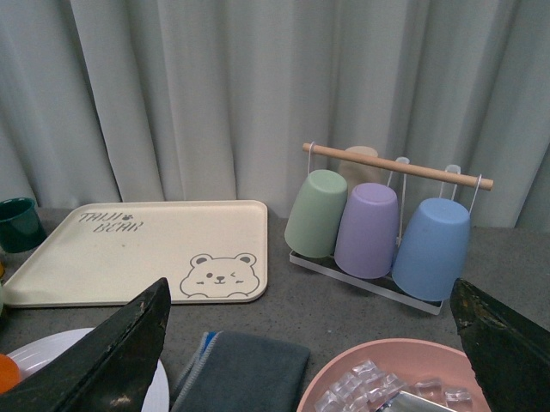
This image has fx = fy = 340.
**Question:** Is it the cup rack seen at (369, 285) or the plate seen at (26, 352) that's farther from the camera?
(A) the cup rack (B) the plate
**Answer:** (A) the cup rack

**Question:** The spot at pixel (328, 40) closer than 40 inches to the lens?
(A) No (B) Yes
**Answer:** (B) Yes

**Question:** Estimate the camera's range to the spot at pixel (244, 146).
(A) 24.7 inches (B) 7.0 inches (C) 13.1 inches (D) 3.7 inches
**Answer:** (A) 24.7 inches

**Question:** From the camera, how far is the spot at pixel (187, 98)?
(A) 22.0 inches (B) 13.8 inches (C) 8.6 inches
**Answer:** (A) 22.0 inches

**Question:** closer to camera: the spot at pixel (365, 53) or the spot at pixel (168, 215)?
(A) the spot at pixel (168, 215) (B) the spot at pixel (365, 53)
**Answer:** (B) the spot at pixel (365, 53)

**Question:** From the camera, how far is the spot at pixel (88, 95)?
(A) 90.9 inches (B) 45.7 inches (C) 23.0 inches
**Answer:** (C) 23.0 inches

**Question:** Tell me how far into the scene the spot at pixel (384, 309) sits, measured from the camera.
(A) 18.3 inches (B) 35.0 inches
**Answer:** (A) 18.3 inches

